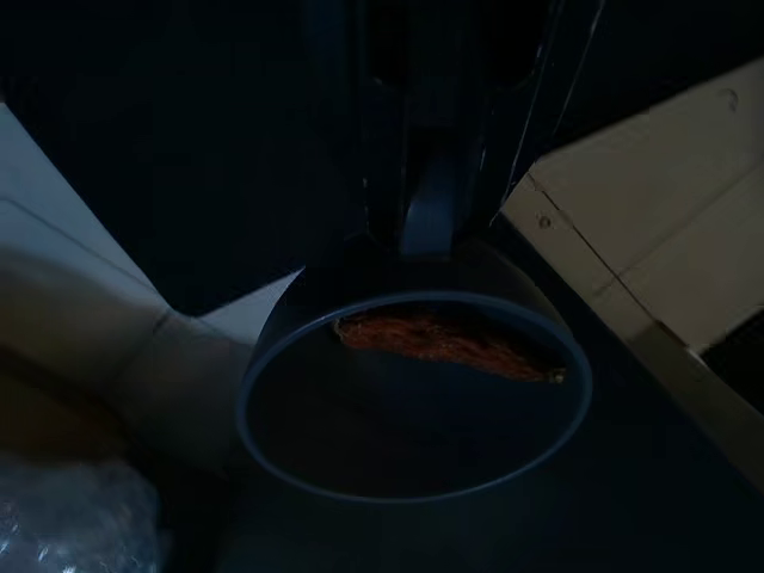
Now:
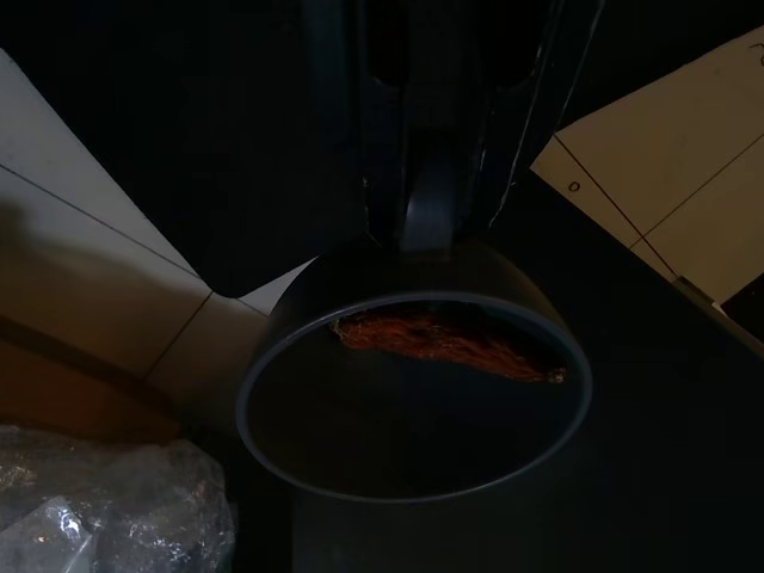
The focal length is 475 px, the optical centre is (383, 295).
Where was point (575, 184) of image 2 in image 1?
[546, 220]
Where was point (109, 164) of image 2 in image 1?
[68, 176]
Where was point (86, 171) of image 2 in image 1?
[45, 182]
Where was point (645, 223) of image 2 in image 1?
[620, 262]
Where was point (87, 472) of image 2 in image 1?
[2, 488]
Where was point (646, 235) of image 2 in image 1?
[620, 275]
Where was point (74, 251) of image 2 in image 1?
[32, 261]
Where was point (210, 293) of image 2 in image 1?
[169, 310]
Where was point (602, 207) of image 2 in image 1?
[574, 243]
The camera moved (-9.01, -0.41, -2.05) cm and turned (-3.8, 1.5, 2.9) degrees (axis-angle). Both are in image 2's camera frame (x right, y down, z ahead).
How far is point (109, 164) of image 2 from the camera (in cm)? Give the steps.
Same point in image 1: (68, 176)
Lens distortion: small
Without the rotation = (68, 176) rotated by (3.8, -1.5, -2.9) degrees = (37, 157)
Disparity in x = 37 - 109 = -72 px
Pixels from centre = 37 - 383 = -346 px
Depth = (focal length × move right - pixels from centre × move ahead) / disparity = (475 × (-9.01) - (-346) × (-2.05)) / (-72) = (-4279.75 - 709.3) / (-72) = -4989.05 / (-72) = 69.3 cm
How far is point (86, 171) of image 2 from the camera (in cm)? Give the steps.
Same point in image 1: (45, 182)
Lens distortion: small
Without the rotation = (45, 182) rotated by (3.8, -1.5, -2.9) degrees = (13, 164)
Disparity in x = 13 - 86 = -73 px
Pixels from centre = 13 - 383 = -370 px
Depth = (focal length × move right - pixels from centre × move ahead) / disparity = (475 × (-9.01) - (-370) × (-2.05)) / (-73) = (-4279.75 - 758.5) / (-73) = -5038.25 / (-73) = 69.0 cm
